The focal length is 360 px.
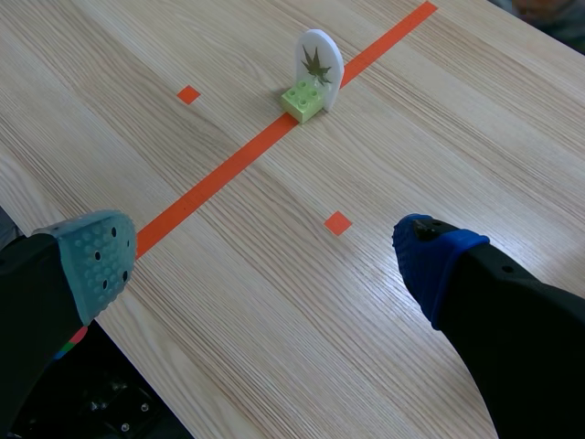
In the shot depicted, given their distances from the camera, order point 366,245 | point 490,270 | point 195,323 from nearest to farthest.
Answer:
point 490,270 < point 195,323 < point 366,245

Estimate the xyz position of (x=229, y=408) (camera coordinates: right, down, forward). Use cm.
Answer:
(-5.2, 14.7, 27.4)

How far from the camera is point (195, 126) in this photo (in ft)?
1.231

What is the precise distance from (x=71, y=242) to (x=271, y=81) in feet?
1.165

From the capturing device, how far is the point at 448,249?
0.304 ft

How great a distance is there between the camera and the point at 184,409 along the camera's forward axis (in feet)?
0.893

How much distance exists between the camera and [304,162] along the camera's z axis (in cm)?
36.5

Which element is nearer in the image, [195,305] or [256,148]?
[195,305]

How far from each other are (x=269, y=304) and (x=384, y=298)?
101mm

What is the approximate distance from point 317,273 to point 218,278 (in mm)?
88

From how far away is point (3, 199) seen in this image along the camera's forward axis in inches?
13.11

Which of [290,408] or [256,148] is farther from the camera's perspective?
[256,148]

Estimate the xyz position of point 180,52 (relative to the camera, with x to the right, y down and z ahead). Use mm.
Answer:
(-137, -194, 416)

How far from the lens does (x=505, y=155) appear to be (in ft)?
1.249

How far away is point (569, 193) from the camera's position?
366 mm

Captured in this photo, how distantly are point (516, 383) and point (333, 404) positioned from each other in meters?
0.235

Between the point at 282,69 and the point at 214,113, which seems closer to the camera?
the point at 214,113

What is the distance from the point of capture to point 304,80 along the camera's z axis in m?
0.369

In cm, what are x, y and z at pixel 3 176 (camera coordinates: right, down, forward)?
(-28.6, -4.0, 34.2)

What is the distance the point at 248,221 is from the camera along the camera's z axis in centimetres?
33.6

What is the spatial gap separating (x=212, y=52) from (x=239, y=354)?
0.336 m

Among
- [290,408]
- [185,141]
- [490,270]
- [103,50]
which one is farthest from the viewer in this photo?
[103,50]

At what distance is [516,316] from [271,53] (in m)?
0.417
